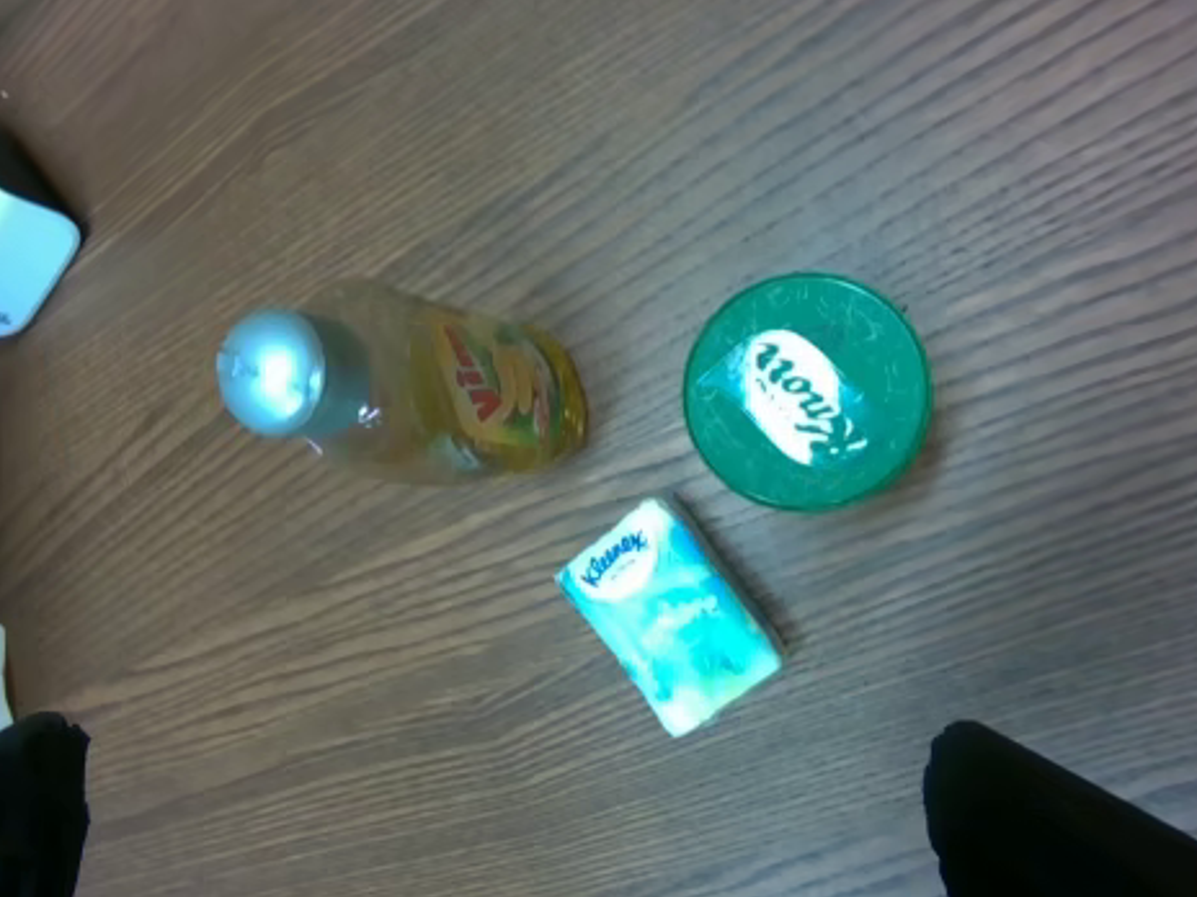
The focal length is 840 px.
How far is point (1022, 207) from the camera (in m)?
0.275
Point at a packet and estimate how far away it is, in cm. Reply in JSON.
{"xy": [674, 622], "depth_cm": 29.6}
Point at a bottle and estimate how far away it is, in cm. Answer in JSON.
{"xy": [426, 393], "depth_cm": 23.0}
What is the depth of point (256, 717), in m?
0.410
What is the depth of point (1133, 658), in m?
0.264
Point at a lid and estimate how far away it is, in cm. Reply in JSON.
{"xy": [806, 372], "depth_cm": 22.3}
